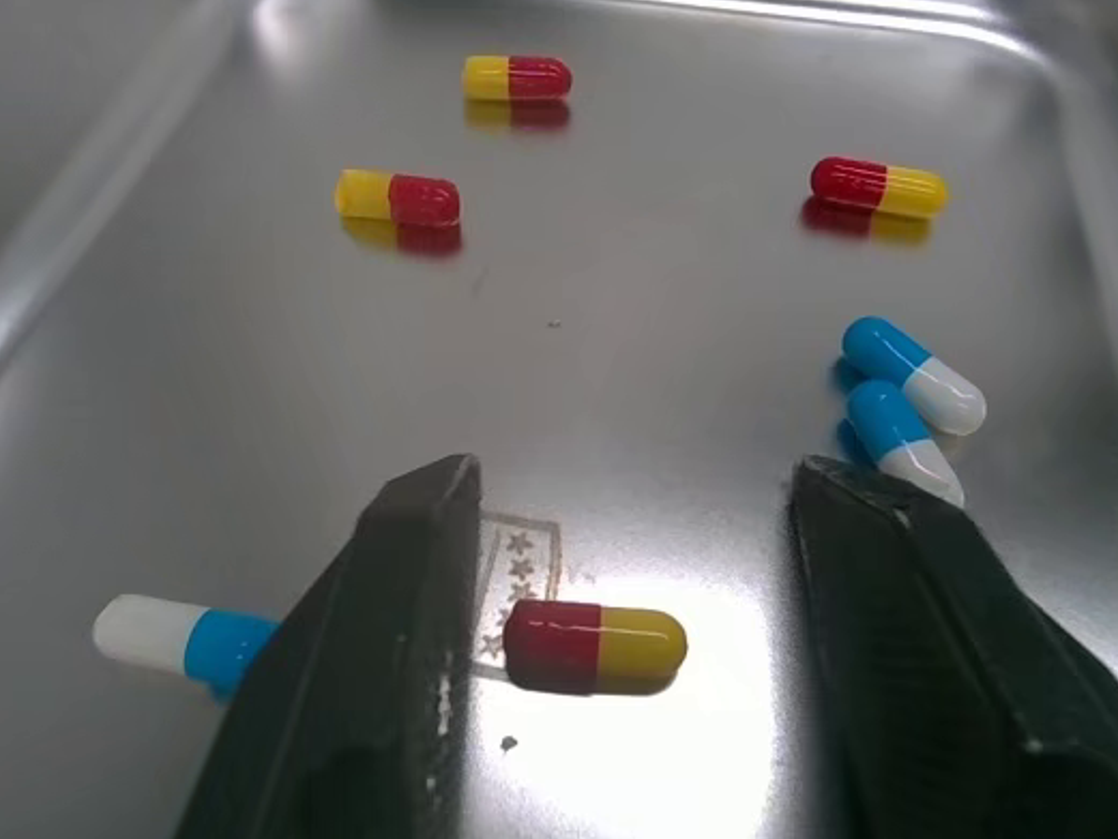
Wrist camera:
Comparing the red-and-yellow capsule at pixel (x=565, y=646) with the red-yellow capsule at pixel (x=492, y=78), the nearer to the camera is the red-and-yellow capsule.
The length of the red-and-yellow capsule at pixel (x=565, y=646) is about 2.0 cm.
From the lens, the blue-and-white capsule at pixel (x=878, y=348) is about 11.3 cm away.
The image puts the blue-white capsule at pixel (x=198, y=642) at a depth of 9.4 cm.
